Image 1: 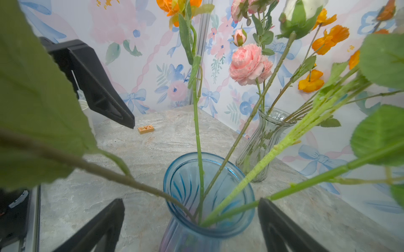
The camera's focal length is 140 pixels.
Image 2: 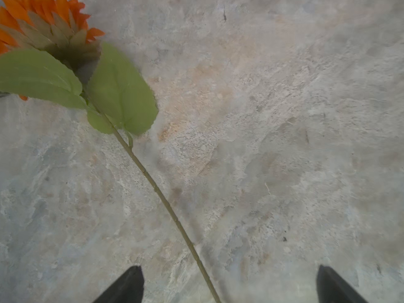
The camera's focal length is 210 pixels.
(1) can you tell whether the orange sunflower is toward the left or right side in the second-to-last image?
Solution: Right.
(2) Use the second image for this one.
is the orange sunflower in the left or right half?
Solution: Left.
